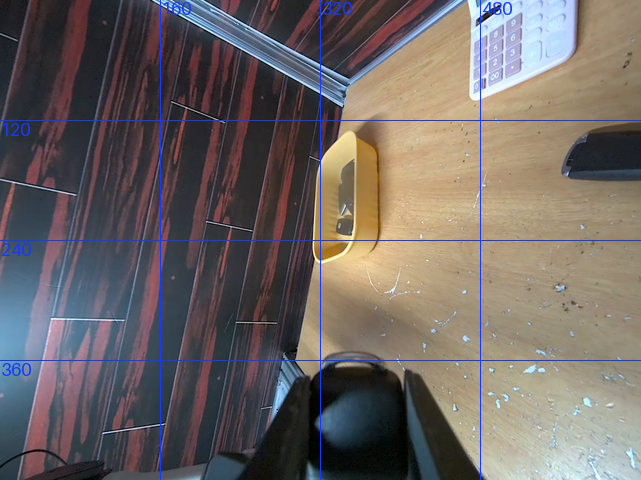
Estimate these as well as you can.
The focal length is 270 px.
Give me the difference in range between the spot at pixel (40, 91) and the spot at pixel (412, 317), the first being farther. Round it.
15 centimeters
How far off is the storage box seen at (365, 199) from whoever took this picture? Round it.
49 centimeters
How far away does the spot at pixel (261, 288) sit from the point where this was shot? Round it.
75 centimeters
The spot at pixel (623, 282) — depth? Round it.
20 centimeters
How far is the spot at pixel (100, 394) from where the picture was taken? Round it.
62 centimeters
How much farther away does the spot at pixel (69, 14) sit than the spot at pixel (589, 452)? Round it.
35 centimeters
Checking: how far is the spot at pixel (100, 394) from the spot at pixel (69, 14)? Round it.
70 centimeters
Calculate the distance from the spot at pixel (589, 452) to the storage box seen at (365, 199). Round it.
39 centimeters
